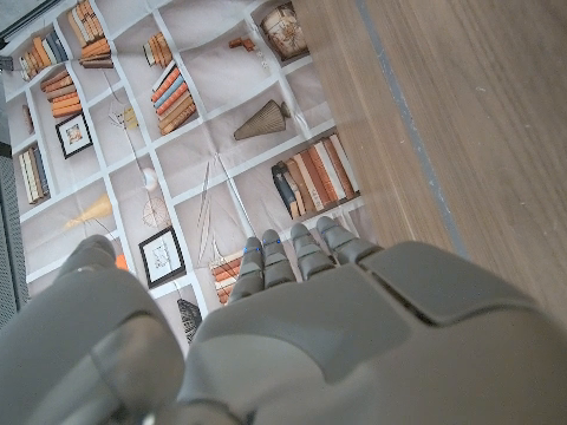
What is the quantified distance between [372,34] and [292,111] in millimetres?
286

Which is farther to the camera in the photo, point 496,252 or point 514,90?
point 496,252

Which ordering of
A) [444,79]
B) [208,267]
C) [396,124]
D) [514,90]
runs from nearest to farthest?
[514,90], [444,79], [396,124], [208,267]

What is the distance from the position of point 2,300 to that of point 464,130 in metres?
1.686

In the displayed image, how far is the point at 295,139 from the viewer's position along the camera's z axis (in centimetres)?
60.8

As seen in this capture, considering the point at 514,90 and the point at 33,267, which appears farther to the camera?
the point at 33,267

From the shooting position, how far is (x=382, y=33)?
324 millimetres

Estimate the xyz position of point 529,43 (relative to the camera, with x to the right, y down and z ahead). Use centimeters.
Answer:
(14.2, -9.1, 18.2)

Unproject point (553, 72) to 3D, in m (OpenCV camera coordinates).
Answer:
(0.148, -0.072, 0.175)

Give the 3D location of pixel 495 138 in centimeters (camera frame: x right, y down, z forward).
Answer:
(15.5, -5.0, 22.6)

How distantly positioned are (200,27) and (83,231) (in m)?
0.576

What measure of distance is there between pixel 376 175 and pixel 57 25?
1018 millimetres

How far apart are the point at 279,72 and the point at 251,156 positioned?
0.192 m

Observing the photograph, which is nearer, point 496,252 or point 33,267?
point 496,252

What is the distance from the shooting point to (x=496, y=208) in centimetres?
24.6

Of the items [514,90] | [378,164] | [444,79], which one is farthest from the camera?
[378,164]

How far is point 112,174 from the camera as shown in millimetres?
624

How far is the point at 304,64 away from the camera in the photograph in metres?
0.626

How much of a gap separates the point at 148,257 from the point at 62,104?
50.8cm

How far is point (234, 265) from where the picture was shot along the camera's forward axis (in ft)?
1.851

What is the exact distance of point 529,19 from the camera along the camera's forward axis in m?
0.178

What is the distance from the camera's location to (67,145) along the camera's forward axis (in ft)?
2.129

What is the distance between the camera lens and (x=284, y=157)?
603 millimetres
